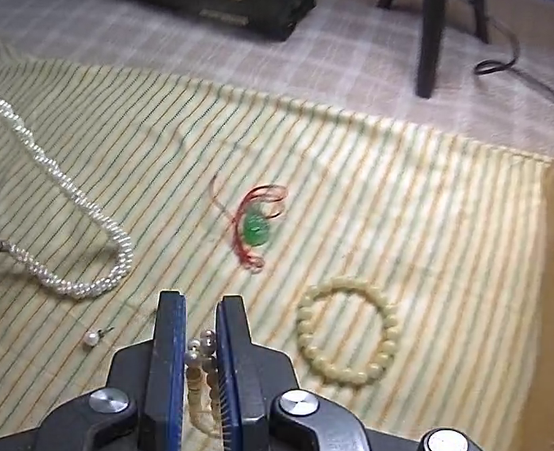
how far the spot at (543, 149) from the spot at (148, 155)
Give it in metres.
That's roughly 0.296 m.
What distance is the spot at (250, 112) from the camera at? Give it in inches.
Maybe 14.0 in.
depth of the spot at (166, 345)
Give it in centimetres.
Roughly 9.8 cm from the viewpoint.
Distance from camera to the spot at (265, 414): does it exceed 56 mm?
yes
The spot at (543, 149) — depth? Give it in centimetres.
Around 33.1 cm.
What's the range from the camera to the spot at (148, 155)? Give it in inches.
Its depth is about 13.2 in.
